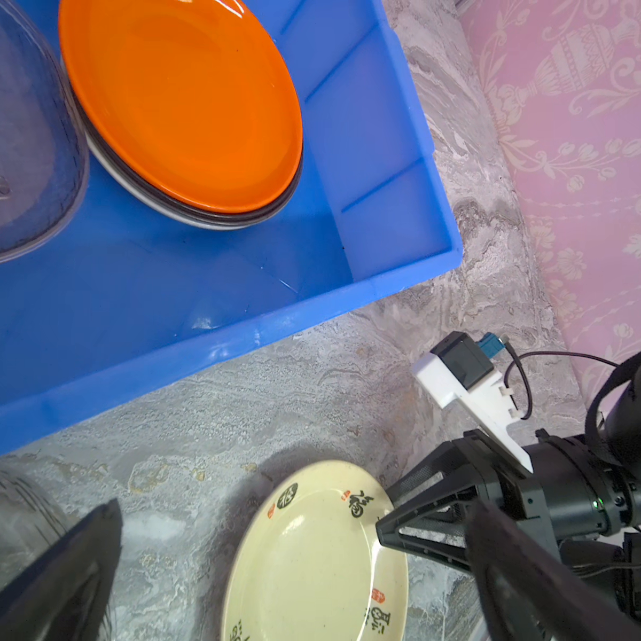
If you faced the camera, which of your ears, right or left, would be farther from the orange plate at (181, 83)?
Left
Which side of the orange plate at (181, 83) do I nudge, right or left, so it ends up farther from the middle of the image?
Right
